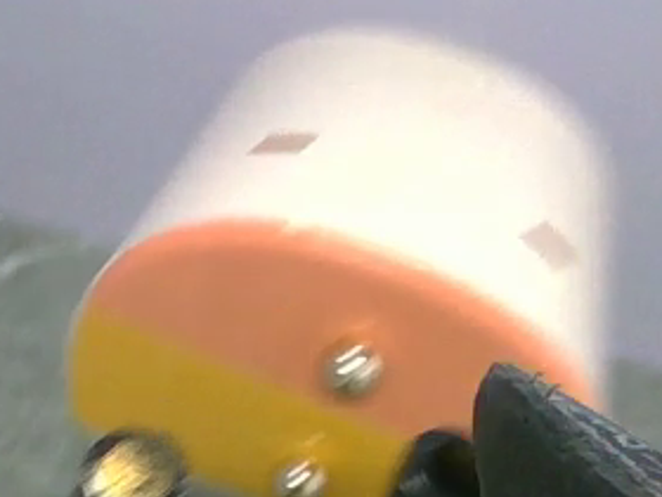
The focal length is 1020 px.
Looking through the camera, pixel (381, 192) is about 39.5 centimetres away.
Measured in 3D, the distance from pixel (578, 43) to pixel (381, 192) is 23.6 centimetres.
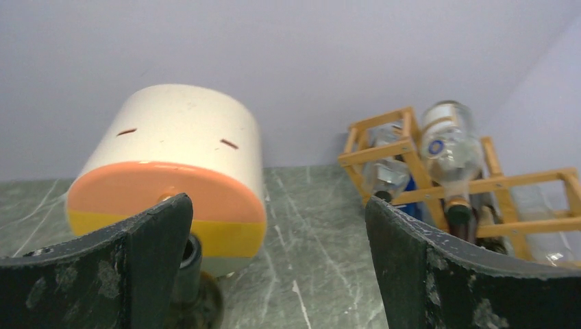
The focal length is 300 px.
Looking through the camera, pixel (76, 292) is about 6.8 centimetres away.
Measured in 3D, the distance from pixel (76, 292) to pixel (380, 301) is 53.5 centimetres.
